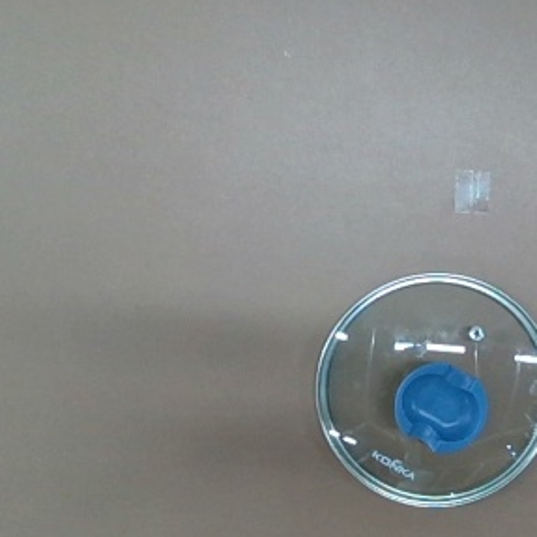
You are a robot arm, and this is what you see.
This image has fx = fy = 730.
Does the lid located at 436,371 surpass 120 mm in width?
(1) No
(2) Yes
2
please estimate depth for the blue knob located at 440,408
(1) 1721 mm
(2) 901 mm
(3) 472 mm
3
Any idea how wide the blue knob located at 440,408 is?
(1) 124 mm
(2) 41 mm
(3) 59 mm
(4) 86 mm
3
